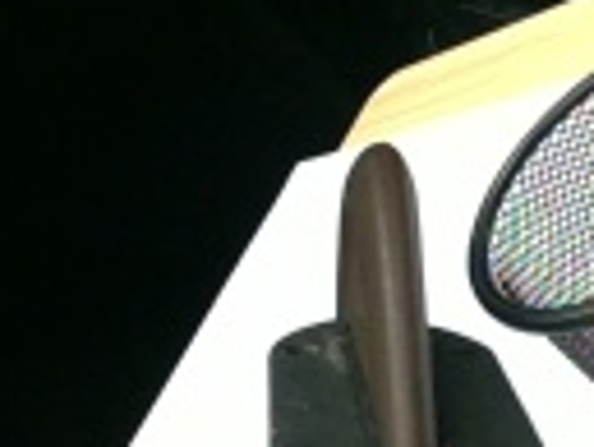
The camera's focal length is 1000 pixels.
Input: Estimate the distance from the camera to the point at column 168, row 85. Tell me briefly.
Output: Approximately 146 cm.
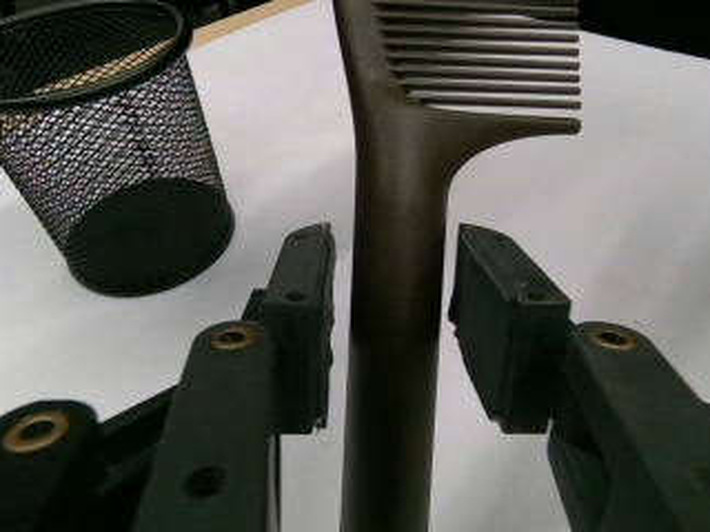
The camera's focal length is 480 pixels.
Input: Estimate the distance from the camera to the point at column 364, row 205. Tell me briefly.
Output: Approximately 9 cm.
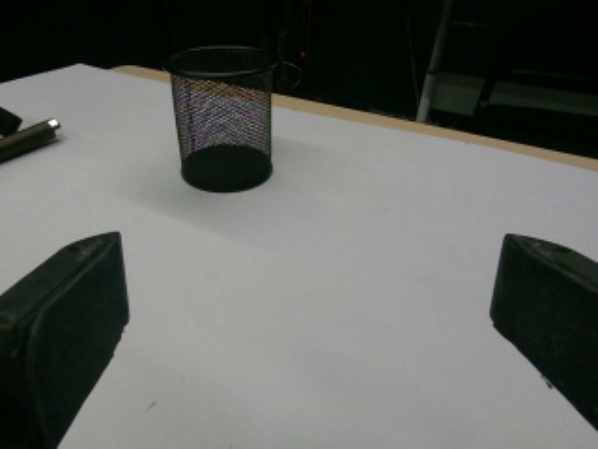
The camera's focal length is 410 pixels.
Input: Estimate the distance from the camera to the point at column 589, row 382. Tell me briefly.
Output: Approximately 7 cm.
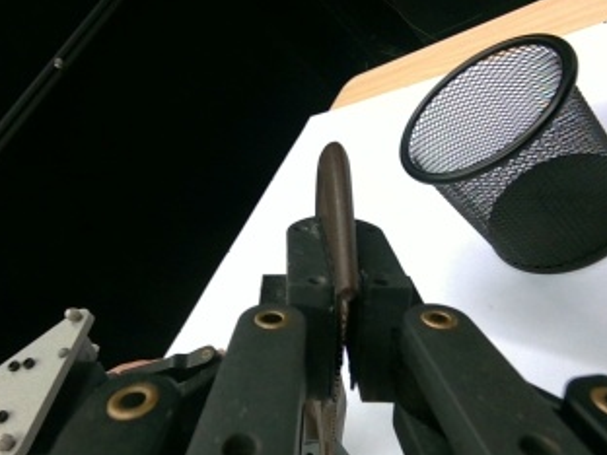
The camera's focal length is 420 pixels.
Input: Estimate the distance from the camera to the point at column 80, row 370. Tell me briefly.
Output: Approximately 18 cm.
